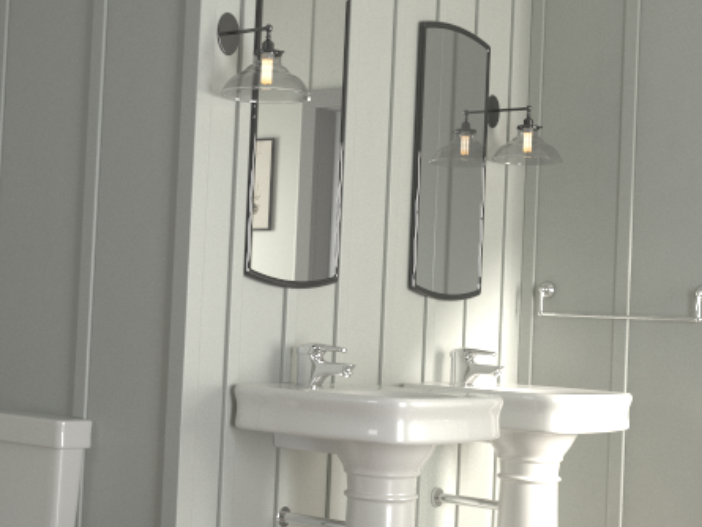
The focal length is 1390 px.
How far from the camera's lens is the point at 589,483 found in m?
4.77

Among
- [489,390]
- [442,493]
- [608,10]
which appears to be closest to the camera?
[489,390]

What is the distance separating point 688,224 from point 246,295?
166 cm

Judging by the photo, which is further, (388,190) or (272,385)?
(388,190)

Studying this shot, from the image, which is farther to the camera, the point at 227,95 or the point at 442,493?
the point at 442,493

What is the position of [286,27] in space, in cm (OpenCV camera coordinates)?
(-18, -64, 379)

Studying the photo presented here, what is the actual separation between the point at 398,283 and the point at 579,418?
676 millimetres

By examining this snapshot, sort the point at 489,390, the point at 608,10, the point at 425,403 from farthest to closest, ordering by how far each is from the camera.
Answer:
the point at 608,10 > the point at 489,390 > the point at 425,403

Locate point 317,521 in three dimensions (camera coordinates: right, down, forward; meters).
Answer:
(-0.09, 0.69, 3.73)

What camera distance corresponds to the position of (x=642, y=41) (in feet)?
15.6

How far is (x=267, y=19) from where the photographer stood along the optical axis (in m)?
3.73

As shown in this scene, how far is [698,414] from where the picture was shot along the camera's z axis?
457cm

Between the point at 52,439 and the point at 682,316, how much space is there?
7.02 ft

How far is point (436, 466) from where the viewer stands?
4.49 m

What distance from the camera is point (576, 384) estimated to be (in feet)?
15.8

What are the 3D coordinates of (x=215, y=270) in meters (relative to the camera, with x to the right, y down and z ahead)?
(-0.35, 0.02, 3.58)

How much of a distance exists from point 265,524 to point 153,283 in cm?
74

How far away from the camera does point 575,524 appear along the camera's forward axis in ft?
15.7

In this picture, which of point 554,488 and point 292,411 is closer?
point 292,411

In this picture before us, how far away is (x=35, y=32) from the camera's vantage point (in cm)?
388

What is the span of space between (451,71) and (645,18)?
0.73 meters

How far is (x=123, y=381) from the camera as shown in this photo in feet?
11.8

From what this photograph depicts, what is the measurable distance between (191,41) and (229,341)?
78cm
